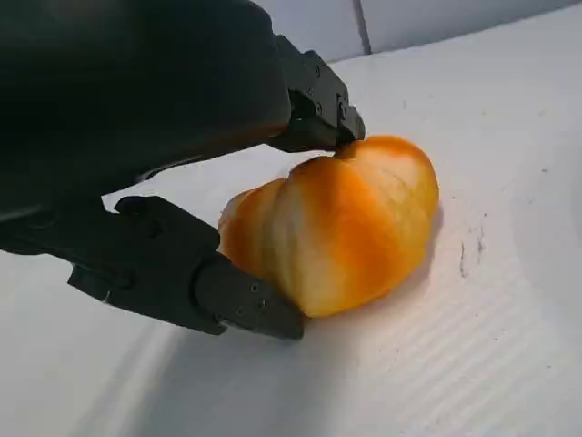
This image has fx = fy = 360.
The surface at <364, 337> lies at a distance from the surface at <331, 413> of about 3.1 centimeters.
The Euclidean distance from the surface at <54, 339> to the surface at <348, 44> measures 41.1 centimeters.
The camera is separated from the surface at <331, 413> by 11.9 centimeters.
